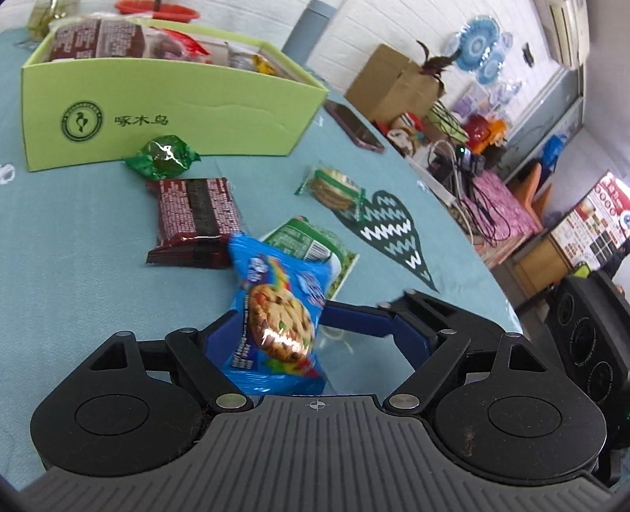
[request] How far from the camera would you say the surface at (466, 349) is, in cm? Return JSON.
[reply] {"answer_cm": 8.3}
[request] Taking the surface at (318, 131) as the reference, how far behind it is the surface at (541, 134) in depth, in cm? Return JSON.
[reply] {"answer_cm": 169.2}
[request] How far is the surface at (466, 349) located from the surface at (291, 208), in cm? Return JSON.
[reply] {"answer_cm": 21.8}
